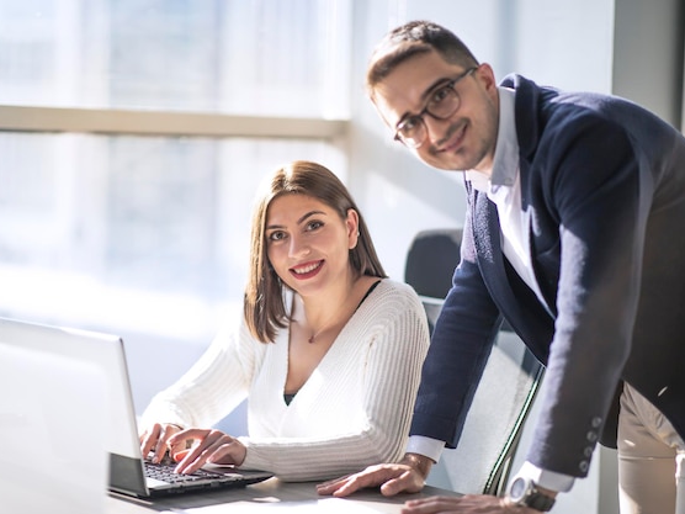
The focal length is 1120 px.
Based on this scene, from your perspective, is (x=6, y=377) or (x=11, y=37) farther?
(x=11, y=37)

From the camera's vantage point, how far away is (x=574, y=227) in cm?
152

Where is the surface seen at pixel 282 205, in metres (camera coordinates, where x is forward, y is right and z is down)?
(2.45, -0.13, -0.11)

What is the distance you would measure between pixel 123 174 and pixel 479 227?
1891 millimetres

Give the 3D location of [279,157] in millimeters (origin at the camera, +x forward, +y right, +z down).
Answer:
(4017, -229, -360)

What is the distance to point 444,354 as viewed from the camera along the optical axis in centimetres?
197

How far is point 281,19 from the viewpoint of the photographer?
157 inches

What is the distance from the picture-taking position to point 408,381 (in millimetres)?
2240

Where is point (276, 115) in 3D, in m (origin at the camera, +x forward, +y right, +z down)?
(4.00, -0.24, -0.51)

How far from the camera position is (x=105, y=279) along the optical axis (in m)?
3.45

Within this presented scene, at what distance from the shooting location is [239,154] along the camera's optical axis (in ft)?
12.7

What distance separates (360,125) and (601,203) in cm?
273

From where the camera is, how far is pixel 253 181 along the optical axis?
3.94 m

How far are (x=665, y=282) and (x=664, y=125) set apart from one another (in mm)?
236

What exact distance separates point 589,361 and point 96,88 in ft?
7.68

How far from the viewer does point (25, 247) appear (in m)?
3.25

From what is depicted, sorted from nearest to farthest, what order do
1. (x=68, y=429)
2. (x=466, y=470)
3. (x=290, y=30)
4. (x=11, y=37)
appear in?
(x=68, y=429) → (x=466, y=470) → (x=11, y=37) → (x=290, y=30)

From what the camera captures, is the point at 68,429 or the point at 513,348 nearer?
the point at 68,429

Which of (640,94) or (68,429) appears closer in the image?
(68,429)

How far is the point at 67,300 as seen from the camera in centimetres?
334

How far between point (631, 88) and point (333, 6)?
4.41 feet

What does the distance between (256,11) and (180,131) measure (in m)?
0.56

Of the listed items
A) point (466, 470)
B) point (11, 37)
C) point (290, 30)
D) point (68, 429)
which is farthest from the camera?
point (290, 30)
